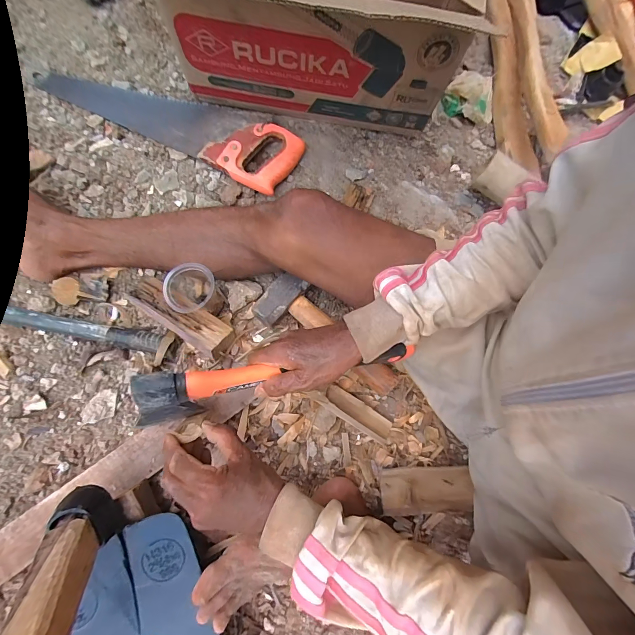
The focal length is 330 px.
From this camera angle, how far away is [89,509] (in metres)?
0.354

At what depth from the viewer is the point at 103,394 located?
491 millimetres

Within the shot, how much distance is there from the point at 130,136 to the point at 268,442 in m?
0.561

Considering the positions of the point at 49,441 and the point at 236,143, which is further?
the point at 236,143

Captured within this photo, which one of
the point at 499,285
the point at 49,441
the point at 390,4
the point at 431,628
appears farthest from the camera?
the point at 49,441

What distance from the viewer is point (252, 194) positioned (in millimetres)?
575

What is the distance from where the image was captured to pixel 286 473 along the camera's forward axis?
486 millimetres

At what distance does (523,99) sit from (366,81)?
13.50 inches

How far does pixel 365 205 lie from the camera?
594 mm

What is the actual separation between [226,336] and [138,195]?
295 millimetres

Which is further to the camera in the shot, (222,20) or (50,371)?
(50,371)

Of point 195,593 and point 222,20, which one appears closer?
point 195,593

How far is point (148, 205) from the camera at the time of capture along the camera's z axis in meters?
0.557

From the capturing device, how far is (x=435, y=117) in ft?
2.139

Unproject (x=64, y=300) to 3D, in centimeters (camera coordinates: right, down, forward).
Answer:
(-37.9, -2.6, 50.1)

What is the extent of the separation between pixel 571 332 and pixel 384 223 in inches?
10.48

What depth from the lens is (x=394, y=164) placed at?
627mm

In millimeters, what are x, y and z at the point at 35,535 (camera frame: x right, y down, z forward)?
(-352, 272, 416)

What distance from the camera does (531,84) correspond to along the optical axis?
0.592 metres

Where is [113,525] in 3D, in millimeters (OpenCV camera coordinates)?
(-222, 226, 363)

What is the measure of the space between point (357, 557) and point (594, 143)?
0.388 meters

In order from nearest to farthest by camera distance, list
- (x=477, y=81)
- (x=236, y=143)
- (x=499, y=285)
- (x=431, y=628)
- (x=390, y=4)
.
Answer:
(x=431, y=628) → (x=499, y=285) → (x=390, y=4) → (x=236, y=143) → (x=477, y=81)

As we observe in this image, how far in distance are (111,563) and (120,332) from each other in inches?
11.21
